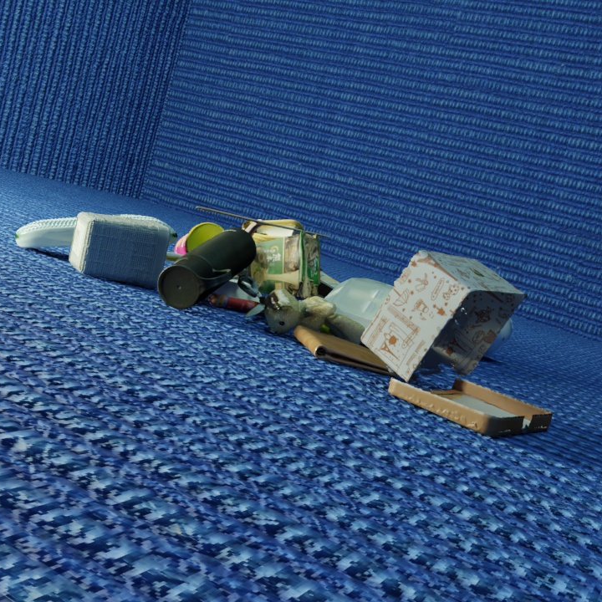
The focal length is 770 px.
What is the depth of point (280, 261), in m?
1.259
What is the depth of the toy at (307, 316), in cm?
104.3
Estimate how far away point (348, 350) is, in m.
0.962
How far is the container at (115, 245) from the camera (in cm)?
108.9
